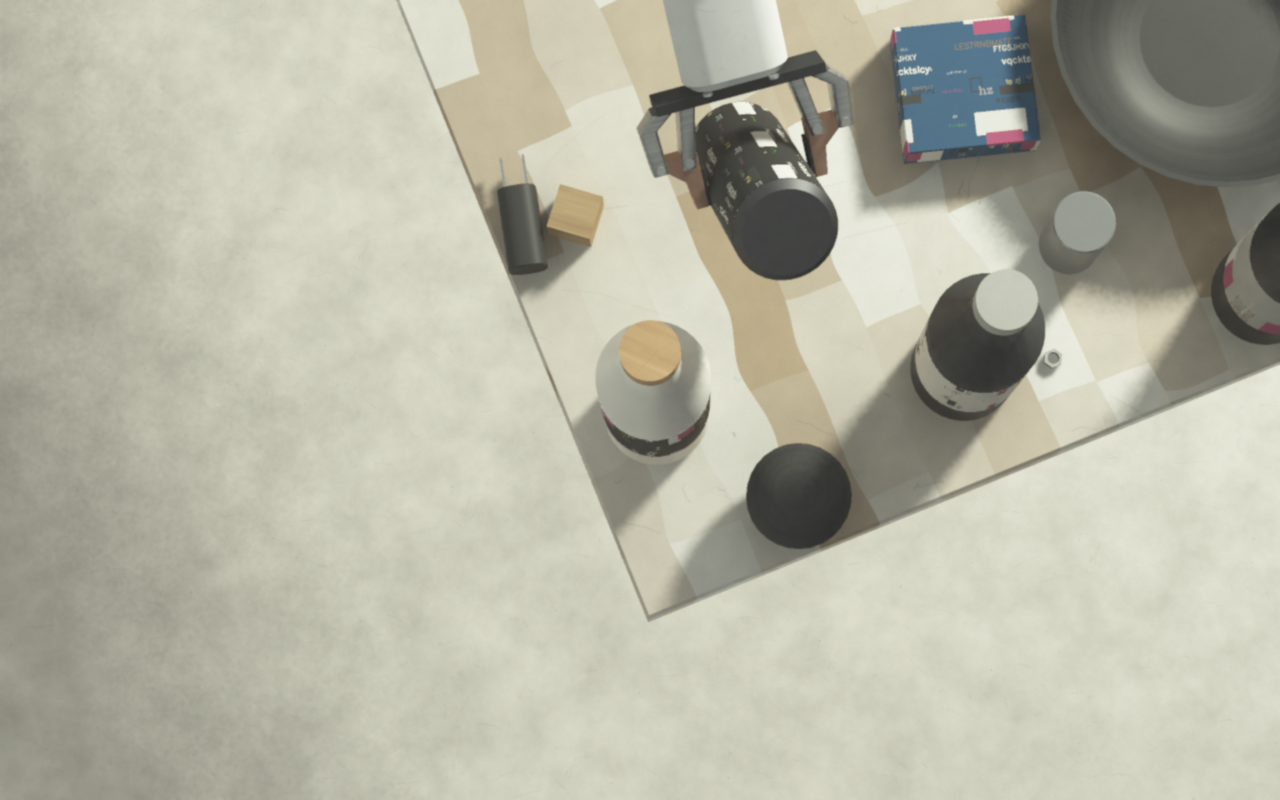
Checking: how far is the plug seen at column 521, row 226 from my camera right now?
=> Roughly 160 cm from the viewpoint.
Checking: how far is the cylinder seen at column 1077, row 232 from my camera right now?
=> Roughly 155 cm from the viewpoint.
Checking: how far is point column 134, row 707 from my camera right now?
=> Roughly 244 cm from the viewpoint.
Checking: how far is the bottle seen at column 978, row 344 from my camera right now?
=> Roughly 143 cm from the viewpoint.
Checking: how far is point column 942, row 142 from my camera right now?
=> Roughly 160 cm from the viewpoint.
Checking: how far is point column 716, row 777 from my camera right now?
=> Roughly 243 cm from the viewpoint.
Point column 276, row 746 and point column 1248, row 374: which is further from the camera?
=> Point column 276, row 746, it's more distant.
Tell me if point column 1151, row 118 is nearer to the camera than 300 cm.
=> Yep
